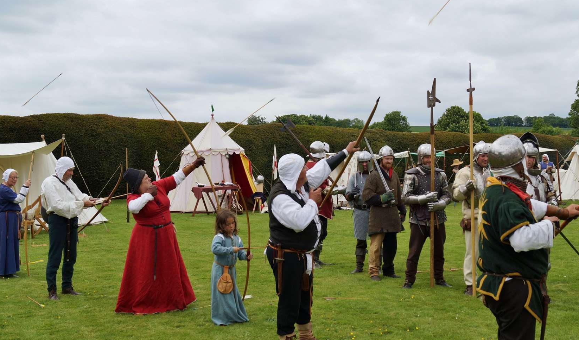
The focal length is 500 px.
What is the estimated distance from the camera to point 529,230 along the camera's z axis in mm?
2618

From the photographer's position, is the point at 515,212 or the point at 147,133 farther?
the point at 147,133

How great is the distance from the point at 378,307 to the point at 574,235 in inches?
261

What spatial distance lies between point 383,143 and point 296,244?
63.4ft

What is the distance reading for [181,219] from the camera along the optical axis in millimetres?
13340

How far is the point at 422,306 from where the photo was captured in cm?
525

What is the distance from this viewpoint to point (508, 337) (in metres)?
2.82

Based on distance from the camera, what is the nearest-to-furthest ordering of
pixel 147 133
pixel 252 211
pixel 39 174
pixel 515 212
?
pixel 515 212
pixel 39 174
pixel 252 211
pixel 147 133

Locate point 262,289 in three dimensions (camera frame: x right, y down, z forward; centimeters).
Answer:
(-33, 147, 609)

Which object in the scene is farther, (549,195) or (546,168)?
(546,168)

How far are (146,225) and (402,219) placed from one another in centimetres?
342

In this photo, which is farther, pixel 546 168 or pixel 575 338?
pixel 546 168

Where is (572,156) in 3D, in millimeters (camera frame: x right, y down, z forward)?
(10308, -484, 18316)

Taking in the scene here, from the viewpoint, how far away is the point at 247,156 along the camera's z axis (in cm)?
1886

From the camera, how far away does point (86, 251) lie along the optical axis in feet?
28.8

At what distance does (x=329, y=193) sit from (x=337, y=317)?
4.53ft

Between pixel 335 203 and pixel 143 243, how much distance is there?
39.4 ft

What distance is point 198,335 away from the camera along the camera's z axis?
443 centimetres

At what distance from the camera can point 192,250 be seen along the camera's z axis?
8.78 m

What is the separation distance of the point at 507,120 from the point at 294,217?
72019 mm

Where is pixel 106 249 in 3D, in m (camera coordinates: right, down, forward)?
(-3.31, 1.44, 8.93)

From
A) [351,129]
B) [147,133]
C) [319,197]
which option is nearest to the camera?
[319,197]

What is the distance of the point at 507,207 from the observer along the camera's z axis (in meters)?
2.71
